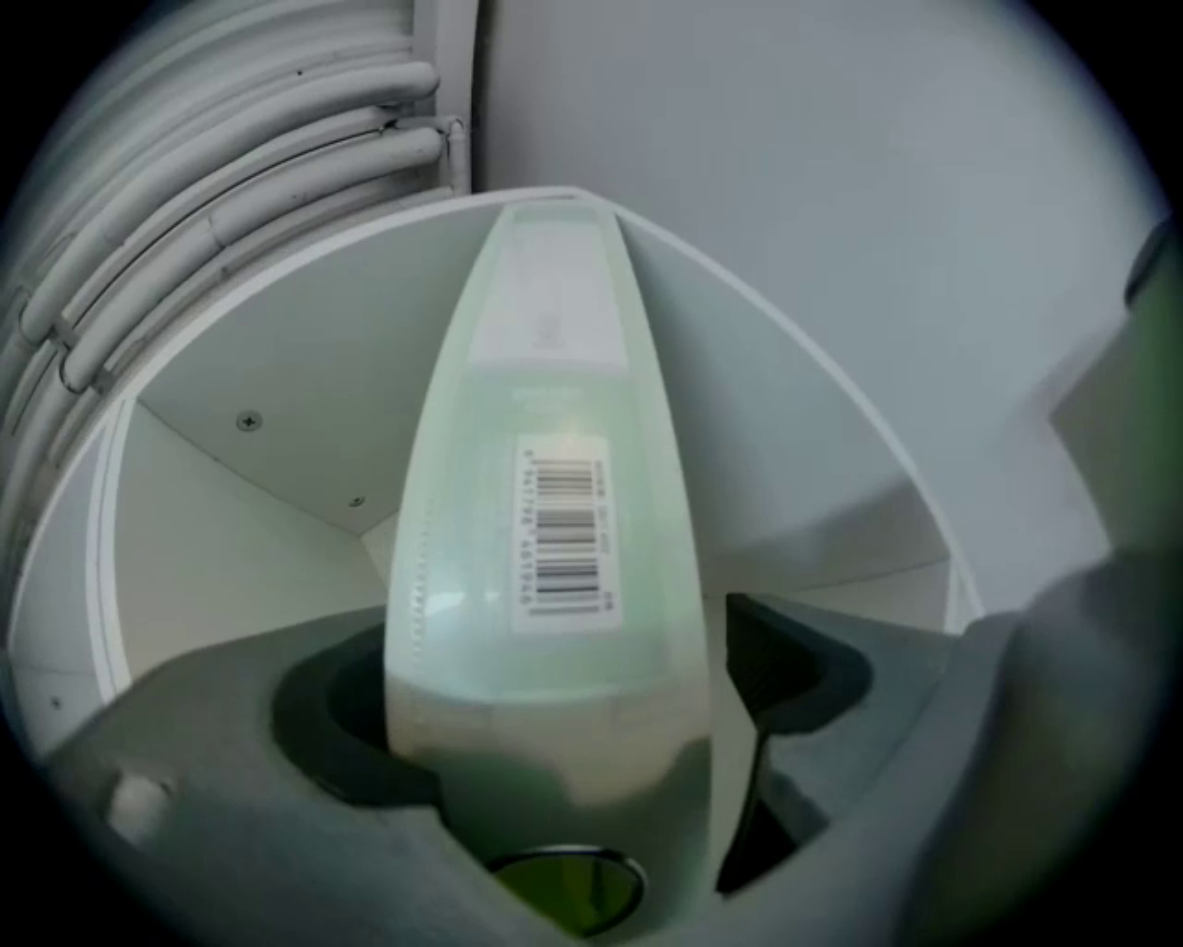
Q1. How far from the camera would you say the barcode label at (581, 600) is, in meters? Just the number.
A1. 0.050

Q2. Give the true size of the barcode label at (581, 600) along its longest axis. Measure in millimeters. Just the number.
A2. 37

